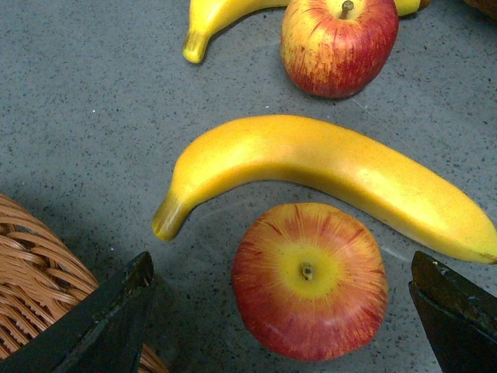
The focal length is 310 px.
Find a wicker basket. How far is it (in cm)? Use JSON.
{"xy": [43, 280], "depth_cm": 12.4}
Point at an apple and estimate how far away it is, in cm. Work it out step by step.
Position in the image: (309, 284)
Endpoints: (235, 298), (382, 263)
Apparent size = √((382 - 235)² + (298 - 263)²) = 151 px
Real size ≈ 6.1 cm
Distance from the camera = focal length · real size / apparent size = 310 · 6.1 / 151 = 12.5 cm
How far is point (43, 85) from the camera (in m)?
0.251
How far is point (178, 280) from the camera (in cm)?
18.7
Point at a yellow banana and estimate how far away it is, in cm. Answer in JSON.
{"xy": [318, 155], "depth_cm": 17.4}
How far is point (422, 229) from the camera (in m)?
0.163
